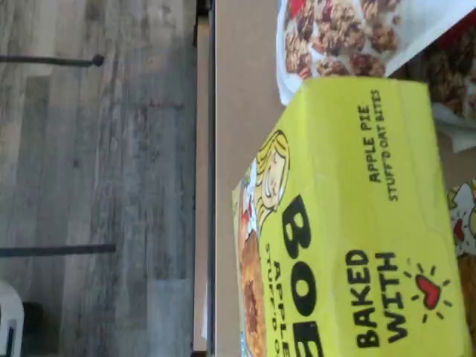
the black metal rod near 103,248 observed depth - 987 millimeters.
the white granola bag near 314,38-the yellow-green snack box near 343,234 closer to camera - The yellow-green snack box.
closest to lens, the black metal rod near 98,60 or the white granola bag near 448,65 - The white granola bag.
